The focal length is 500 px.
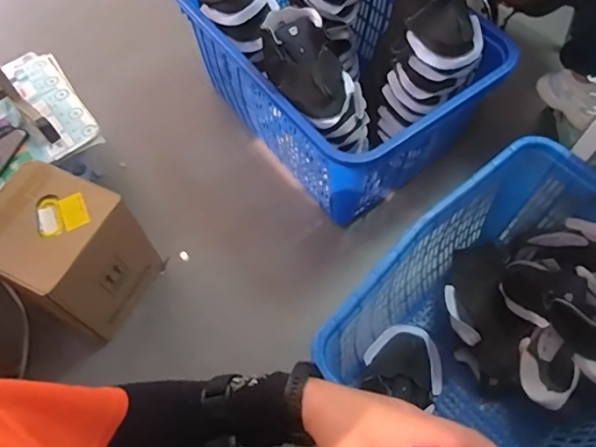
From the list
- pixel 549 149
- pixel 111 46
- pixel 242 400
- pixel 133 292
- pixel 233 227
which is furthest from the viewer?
pixel 111 46

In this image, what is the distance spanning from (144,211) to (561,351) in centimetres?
115.6

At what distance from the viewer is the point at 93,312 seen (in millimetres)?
1179

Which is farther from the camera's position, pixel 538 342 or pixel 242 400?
pixel 538 342

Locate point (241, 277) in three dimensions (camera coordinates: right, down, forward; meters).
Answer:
(-0.152, 0.145, 1.367)

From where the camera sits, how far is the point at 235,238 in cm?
143.4

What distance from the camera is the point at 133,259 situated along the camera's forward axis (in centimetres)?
124.9

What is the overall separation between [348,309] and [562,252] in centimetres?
62.7

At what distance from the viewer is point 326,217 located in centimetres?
145.4

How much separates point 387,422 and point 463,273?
93.8 cm

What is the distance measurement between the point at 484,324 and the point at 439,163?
25.47 inches

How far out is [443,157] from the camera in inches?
67.04

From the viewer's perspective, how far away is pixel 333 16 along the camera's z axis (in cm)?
148.0

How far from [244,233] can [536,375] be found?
829mm

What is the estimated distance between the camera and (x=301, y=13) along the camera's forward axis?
1113 millimetres

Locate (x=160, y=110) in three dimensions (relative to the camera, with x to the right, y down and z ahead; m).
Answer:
(-0.432, -0.356, 1.573)

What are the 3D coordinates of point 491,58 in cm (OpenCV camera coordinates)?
(49.6, -42.4, 125.6)

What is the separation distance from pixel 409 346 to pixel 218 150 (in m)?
0.81

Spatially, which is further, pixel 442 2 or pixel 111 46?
pixel 111 46

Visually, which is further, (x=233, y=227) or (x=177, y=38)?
(x=177, y=38)

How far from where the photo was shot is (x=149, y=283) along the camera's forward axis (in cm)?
134.9

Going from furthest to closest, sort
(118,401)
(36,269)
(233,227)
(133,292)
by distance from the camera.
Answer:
(233,227), (133,292), (36,269), (118,401)

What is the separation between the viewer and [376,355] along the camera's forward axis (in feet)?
4.00
